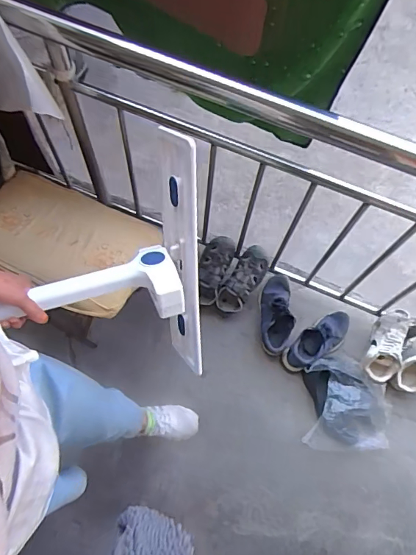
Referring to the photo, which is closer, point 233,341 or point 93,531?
point 93,531

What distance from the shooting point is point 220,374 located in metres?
1.539

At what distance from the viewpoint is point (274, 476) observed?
140.6 centimetres

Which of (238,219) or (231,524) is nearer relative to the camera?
(231,524)

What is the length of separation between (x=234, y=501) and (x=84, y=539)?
1.474 ft

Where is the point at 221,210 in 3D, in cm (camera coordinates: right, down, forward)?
(8.4, -41.4, 274.2)

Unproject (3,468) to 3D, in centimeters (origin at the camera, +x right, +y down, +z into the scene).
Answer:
(-20.0, 18.6, 43.5)

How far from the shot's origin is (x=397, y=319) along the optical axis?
1457 millimetres

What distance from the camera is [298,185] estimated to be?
2651mm

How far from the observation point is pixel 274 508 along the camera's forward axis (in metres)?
1.363

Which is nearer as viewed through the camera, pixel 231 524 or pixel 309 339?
pixel 231 524

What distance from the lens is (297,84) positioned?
4.015ft

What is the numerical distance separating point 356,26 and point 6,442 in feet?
3.520

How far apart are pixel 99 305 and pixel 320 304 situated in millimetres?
810

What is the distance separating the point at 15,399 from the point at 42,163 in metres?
1.088

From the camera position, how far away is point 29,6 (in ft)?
2.924

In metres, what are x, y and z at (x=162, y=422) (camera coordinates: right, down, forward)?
(-0.137, 0.439, 1.354)

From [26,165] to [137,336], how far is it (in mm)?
673

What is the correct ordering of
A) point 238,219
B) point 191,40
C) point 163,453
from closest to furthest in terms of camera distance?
point 191,40, point 163,453, point 238,219

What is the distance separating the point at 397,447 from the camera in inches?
57.71

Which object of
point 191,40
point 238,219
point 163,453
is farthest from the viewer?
point 238,219

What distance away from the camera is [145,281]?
2.402ft

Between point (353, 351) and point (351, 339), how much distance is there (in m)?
0.040
